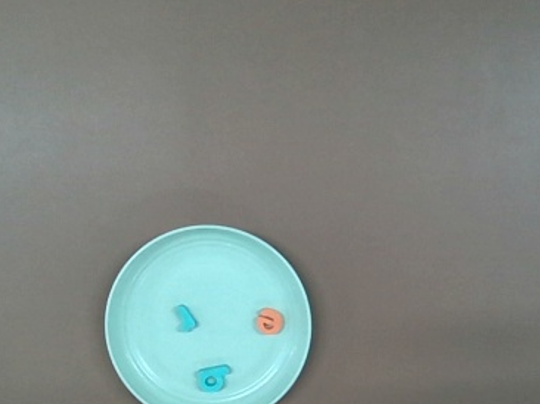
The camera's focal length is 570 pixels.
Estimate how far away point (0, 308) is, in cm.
57.5
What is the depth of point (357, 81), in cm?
54.0
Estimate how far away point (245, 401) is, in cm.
57.3
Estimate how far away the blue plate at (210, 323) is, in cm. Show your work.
Real size ≈ 19.8 cm
Edge pixels: (105, 325), (310, 325)
Apparent size = 310 - 105 = 205 px
Distance = focal length · real size / apparent size = 570 · 19.8 / 205 = 55.1 cm
